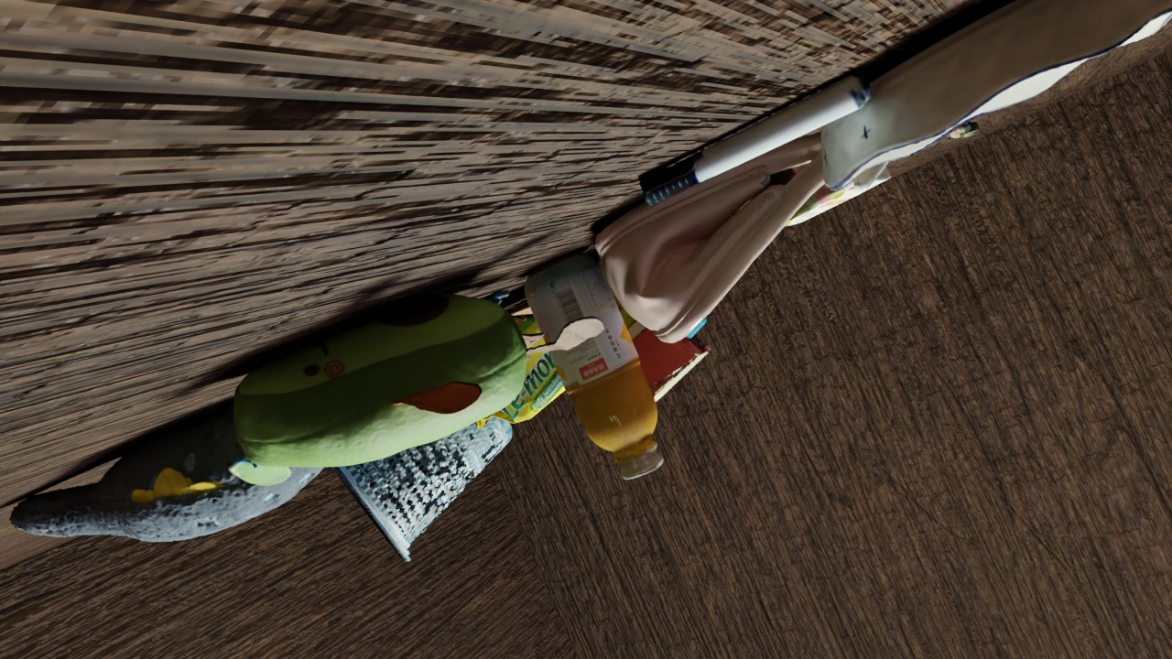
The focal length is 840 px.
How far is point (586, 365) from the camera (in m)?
0.667
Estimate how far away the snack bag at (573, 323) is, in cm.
84.6
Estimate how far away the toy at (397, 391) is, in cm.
55.9
